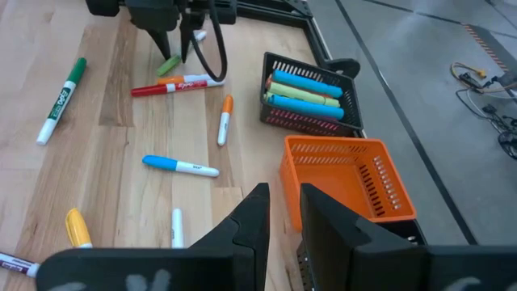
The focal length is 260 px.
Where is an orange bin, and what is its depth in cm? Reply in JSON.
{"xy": [345, 165], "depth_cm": 38.9}
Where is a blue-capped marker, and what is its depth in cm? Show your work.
Position in the image: (164, 162)
Edge pixels: (142, 158), (217, 175)
Size in pixels = √((217 - 142)² + (175 - 158)²) = 77 px
Actual size ≈ 8.8 cm
Depth = focal length · actual size / size in pixels = 260 · 8.8 / 77 = 29.7 cm
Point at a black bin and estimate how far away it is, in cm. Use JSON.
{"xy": [315, 125], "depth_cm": 38.5}
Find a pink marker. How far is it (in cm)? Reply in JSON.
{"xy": [27, 267], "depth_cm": 21.9}
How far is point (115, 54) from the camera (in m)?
0.382
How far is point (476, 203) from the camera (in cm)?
172.2
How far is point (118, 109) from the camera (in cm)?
33.4
